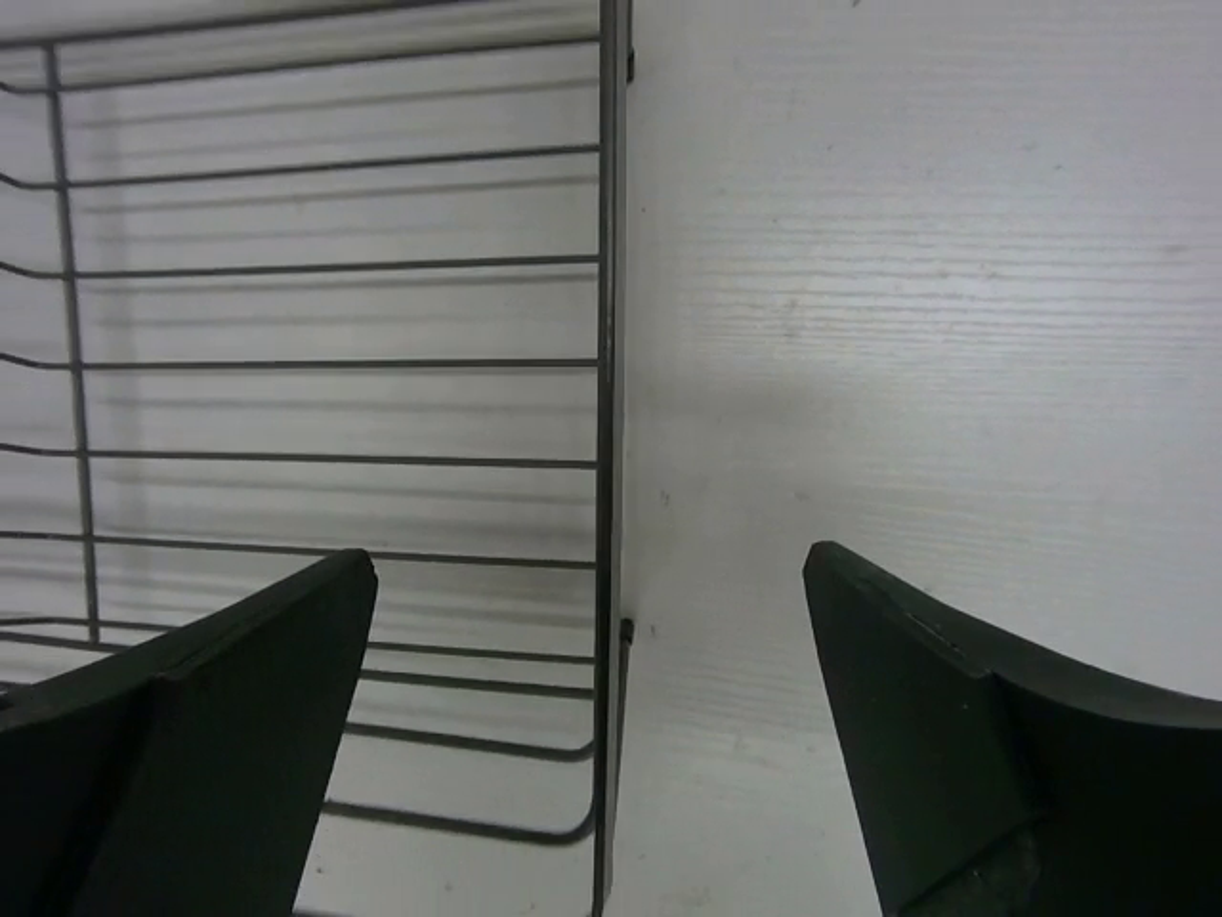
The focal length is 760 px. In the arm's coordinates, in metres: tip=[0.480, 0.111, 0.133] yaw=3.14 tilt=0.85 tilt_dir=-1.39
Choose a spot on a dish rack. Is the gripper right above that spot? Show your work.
Dish rack: pixel (62, 81)
Going straight down, the gripper lands at: (665, 507)
Gap right in the picture ≈ -0.222 m
Gap up in the picture ≈ 0.158 m
Picture right, in the arm's axes = (cos(yaw), sin(yaw)) = (cos(3.14), sin(3.14)) = (-1.000, 0.002)
Picture up, in the arm's axes = (-sin(yaw), cos(yaw)) = (-0.002, -1.000)
Move = gap right * picture right + gap up * picture up = -0.222 * (-1.000, 0.002) + 0.158 * (-0.002, -1.000) = (0.222, -0.158) m
New position = tip + move = (0.480, 0.111) + (0.222, -0.158) = (0.702, -0.047) m
Distance to move = sqrt(0.222^2 + (-0.158)^2) = 0.272 m
Lined up (within 0.02 m)? 0.272 >= 0.02, so no
